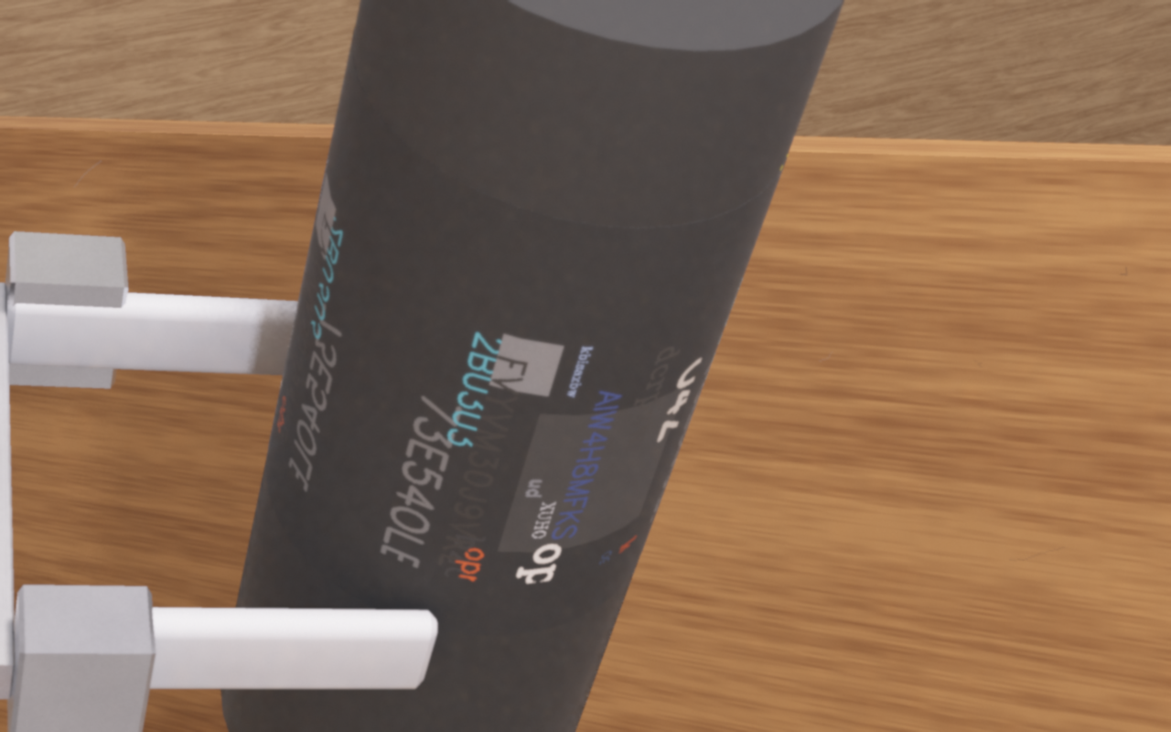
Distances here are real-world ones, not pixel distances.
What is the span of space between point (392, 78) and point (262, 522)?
13.6 cm

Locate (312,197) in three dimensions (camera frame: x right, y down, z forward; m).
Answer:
(-0.101, -0.062, 0.870)

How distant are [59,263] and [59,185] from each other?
426mm

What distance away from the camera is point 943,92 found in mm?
2974

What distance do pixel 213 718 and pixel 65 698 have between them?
0.540m

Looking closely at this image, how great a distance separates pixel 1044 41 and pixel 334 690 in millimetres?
2625

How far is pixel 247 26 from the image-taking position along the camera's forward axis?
2566 mm

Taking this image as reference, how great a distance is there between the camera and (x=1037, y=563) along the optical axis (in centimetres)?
73.6

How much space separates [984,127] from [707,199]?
103.79 inches

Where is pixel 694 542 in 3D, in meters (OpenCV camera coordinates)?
(0.038, 0.061, 0.814)

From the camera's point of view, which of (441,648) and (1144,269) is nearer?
(441,648)

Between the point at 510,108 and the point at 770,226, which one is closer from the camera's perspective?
the point at 510,108

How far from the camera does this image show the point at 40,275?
1.748 ft

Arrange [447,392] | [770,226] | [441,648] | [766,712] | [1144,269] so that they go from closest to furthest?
[447,392]
[441,648]
[1144,269]
[770,226]
[766,712]

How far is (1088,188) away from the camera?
68.8 cm

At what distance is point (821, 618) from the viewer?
31.20 inches

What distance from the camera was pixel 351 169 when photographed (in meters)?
0.453

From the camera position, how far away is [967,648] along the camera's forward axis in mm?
762

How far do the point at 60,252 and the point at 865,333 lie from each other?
295mm

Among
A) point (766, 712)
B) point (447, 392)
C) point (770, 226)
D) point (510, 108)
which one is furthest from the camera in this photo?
point (766, 712)

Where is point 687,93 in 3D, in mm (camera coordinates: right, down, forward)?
(18, -48, 413)

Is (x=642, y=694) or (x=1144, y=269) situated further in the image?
(x=642, y=694)

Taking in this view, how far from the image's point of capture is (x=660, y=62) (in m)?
0.407
